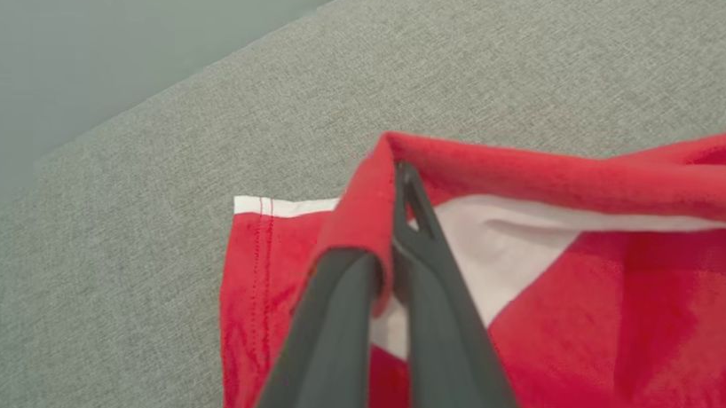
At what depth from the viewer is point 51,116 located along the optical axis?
577 millimetres

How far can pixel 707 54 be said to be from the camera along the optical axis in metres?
0.204

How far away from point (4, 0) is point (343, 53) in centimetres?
43.6

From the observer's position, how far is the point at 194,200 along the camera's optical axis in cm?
22.3

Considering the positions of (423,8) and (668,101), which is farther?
(423,8)

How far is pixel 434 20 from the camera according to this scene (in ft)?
0.815

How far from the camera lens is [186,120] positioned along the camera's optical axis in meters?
0.251

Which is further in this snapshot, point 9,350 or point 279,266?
point 9,350

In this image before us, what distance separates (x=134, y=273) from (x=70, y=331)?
0.037 metres

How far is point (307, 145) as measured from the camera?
0.224m

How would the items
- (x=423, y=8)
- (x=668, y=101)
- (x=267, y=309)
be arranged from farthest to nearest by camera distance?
(x=423, y=8)
(x=668, y=101)
(x=267, y=309)

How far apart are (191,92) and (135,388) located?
164 millimetres

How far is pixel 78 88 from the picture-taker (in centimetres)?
56.3

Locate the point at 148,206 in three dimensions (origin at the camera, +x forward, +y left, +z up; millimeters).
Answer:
(228, 111, -1)

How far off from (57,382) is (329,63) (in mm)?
206

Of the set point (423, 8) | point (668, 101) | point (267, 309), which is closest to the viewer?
point (267, 309)

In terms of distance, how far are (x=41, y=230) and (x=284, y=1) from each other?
1.596ft

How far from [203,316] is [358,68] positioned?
15.1cm

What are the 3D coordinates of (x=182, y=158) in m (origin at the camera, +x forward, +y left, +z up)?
(0.238, 0.099, 0.025)

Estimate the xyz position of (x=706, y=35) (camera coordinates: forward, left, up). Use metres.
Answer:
(0.208, -0.180, 0.088)

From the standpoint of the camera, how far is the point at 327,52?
25.5 cm

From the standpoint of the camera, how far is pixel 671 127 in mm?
193

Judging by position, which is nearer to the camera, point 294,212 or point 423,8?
point 294,212
